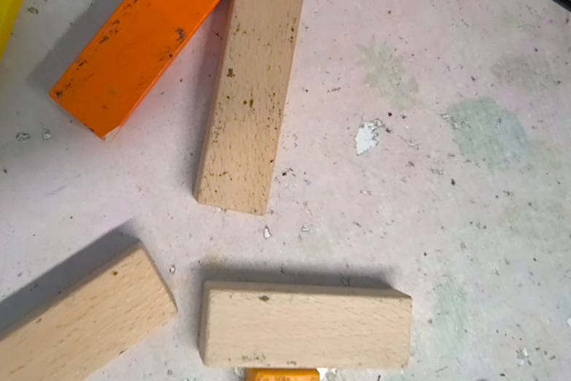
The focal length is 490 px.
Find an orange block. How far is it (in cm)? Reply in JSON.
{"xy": [106, 83], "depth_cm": 19.0}
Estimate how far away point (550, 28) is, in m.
0.242
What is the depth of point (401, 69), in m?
0.227
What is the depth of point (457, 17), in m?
0.233
